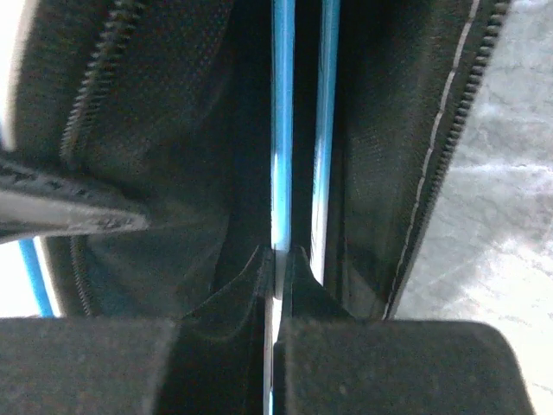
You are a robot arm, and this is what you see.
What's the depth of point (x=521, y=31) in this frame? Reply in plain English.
Point (x=521, y=31) is at a depth of 15.2 cm.
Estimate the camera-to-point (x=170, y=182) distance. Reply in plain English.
Seen from the camera, point (x=170, y=182) lies at a depth of 11.1 cm.
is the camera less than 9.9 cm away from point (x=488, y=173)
No
